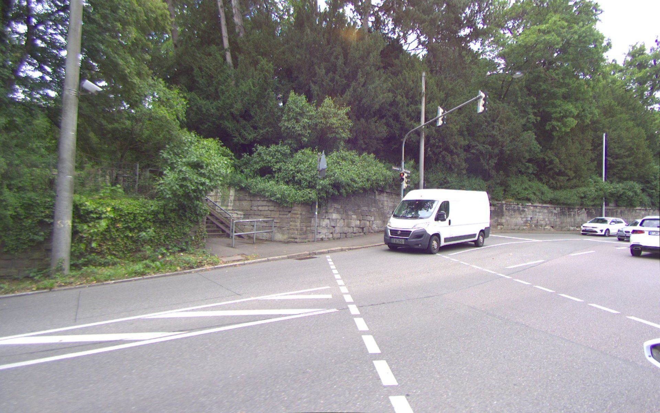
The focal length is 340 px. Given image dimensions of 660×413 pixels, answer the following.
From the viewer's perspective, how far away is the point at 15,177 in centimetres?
805

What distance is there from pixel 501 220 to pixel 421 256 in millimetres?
19290

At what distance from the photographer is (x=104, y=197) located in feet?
31.1

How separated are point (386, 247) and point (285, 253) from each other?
13.6 ft

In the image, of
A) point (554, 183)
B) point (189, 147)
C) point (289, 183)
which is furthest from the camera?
point (554, 183)

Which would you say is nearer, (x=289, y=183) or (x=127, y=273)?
(x=127, y=273)

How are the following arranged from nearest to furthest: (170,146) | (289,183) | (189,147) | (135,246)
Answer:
(135,246) < (189,147) < (170,146) < (289,183)

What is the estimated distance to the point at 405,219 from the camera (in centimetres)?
1328

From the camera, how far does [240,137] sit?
1692 cm

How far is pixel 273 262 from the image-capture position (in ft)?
32.9

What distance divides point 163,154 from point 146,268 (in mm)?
3597

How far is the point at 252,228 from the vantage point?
42.8 ft

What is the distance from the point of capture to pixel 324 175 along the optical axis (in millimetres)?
14782

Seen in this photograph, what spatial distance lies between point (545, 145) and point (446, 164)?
41.8ft

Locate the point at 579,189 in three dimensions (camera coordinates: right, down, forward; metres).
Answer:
(22.41, -1.74, 30.71)

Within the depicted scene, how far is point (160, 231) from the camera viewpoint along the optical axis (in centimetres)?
1017

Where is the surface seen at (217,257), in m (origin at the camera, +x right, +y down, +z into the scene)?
(-3.48, 1.41, 10.22)

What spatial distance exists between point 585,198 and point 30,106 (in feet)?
126

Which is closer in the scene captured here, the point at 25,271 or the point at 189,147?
the point at 25,271

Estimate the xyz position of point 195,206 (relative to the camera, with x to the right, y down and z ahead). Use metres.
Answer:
(-4.38, -0.08, 10.76)

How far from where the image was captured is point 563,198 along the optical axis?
29526 millimetres

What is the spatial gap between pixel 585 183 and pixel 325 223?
2863 cm

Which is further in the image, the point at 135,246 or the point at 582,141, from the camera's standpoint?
the point at 582,141
